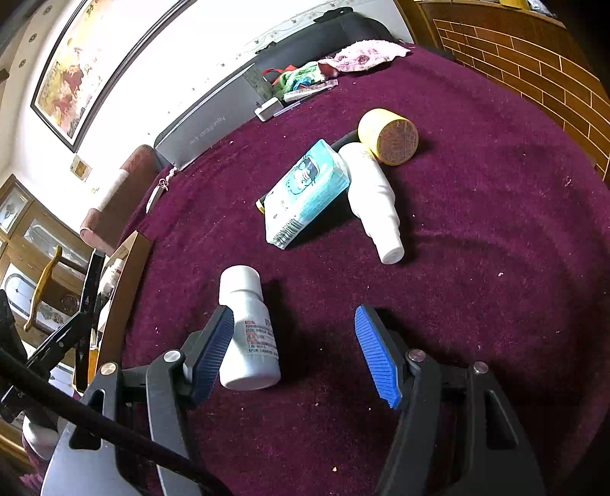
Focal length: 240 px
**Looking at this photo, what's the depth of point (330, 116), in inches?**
about 10.4 inches

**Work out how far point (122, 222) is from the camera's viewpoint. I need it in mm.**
about 1262 millimetres

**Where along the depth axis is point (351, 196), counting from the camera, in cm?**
about 14.1 centimetres

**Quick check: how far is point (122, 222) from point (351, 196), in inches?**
about 64.3 inches

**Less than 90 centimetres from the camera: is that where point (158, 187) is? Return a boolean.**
true

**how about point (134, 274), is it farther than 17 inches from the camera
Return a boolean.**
false

